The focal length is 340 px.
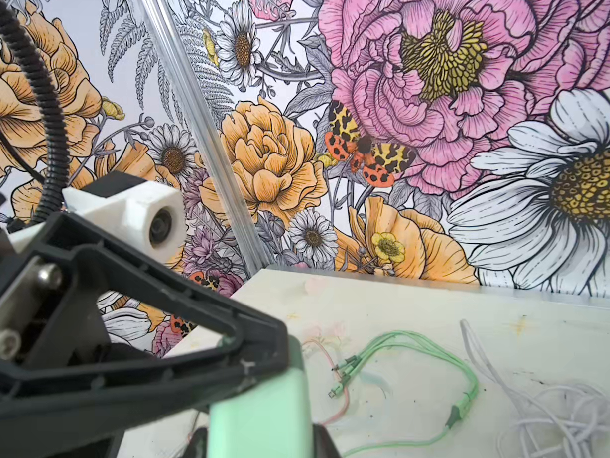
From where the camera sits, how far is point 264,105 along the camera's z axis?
25.36 inches

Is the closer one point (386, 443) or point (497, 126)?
point (386, 443)

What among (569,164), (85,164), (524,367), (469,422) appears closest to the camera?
(469,422)

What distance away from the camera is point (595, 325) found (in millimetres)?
412

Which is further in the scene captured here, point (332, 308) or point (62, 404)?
point (332, 308)

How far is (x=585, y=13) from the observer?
369mm

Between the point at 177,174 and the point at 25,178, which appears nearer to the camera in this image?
the point at 25,178

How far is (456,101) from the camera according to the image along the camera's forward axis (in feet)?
1.515

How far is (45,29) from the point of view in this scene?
20.98 inches

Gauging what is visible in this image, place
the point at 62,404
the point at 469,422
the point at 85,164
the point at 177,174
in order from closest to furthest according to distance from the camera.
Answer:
the point at 62,404
the point at 469,422
the point at 85,164
the point at 177,174

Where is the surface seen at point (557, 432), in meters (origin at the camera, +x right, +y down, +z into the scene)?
(0.224, 0.172, 0.322)

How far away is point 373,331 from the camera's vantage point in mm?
503

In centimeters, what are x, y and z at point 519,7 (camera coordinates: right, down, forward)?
(21.5, -21.1, 39.3)

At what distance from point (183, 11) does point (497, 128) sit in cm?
58.2

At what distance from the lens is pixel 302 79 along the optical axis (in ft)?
1.889

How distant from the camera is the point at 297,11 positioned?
52.9 centimetres

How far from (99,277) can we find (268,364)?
0.059m

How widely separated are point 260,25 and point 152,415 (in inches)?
24.30

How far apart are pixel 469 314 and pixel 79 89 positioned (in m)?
0.720

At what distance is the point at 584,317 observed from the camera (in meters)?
0.425

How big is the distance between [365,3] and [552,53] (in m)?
0.220

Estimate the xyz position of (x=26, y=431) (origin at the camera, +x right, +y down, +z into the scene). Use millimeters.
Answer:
(-56, 38, 58)

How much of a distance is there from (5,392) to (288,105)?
0.605 m
